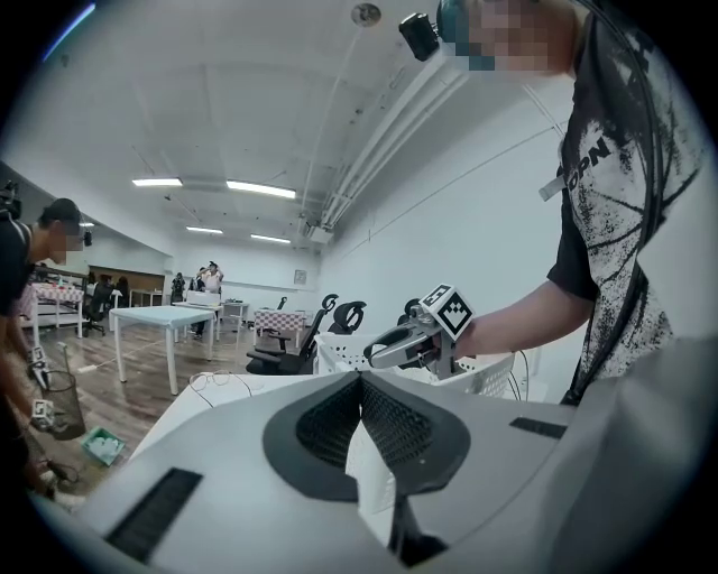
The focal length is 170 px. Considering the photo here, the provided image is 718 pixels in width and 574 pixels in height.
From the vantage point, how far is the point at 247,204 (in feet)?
12.777

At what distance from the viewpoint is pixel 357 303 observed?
35.45 inches

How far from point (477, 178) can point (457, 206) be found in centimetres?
27.9

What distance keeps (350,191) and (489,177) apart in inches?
79.43

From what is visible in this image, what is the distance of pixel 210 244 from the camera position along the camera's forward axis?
4.633 meters

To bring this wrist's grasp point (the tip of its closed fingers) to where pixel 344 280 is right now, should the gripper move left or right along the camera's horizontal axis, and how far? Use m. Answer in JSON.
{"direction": "left", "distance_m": 0.306}

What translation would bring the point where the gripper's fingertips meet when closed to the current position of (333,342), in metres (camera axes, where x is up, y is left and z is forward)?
(-0.063, 0.062, 0.243)

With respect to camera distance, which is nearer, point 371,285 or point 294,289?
point 371,285

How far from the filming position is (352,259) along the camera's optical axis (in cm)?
333.7

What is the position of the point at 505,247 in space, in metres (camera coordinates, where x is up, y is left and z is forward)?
(0.262, -0.926, 0.860)

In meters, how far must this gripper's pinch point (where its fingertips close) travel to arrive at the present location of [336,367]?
0.105

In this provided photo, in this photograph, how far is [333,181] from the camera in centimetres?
303.2

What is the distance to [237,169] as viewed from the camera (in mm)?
2724

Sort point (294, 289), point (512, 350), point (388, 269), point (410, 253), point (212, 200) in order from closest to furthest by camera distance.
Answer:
point (512, 350)
point (410, 253)
point (388, 269)
point (212, 200)
point (294, 289)

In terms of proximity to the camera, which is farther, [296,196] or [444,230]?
[296,196]

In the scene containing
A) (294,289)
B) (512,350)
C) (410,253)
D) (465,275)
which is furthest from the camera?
(294,289)

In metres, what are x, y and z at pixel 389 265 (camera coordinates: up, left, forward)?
(0.296, -0.393, 2.107)

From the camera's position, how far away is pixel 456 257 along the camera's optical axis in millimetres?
1224

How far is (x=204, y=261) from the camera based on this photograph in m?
4.598

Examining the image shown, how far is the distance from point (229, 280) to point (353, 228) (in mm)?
4719

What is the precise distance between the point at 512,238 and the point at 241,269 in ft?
21.662

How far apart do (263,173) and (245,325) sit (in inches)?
188.80

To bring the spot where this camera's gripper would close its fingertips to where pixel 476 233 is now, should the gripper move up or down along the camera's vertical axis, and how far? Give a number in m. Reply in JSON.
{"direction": "up", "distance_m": 0.454}

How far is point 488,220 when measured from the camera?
0.968 meters

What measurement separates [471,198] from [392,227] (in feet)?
3.703

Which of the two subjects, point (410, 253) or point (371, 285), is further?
point (371, 285)

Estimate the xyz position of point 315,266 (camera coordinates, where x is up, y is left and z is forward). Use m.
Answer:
(0.832, 1.602, 6.189)
